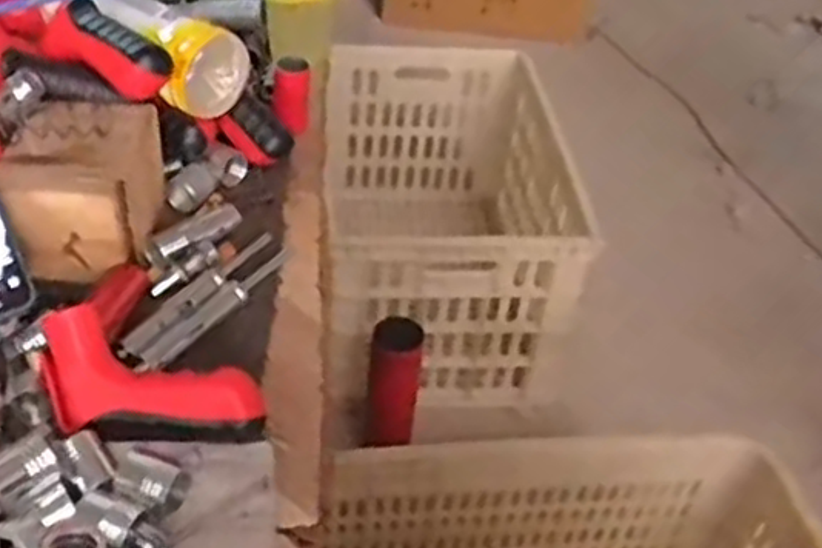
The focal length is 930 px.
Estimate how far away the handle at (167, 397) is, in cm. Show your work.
Edge pixels: (41, 373), (258, 385)
Physical span ≈ 12.3 cm
Span in pixels = √((258 - 41)² + (385 - 373)²) = 217 px
Depth = focal length × physical span / span in pixels = 930 × 12.3 / 217 = 52.7 cm
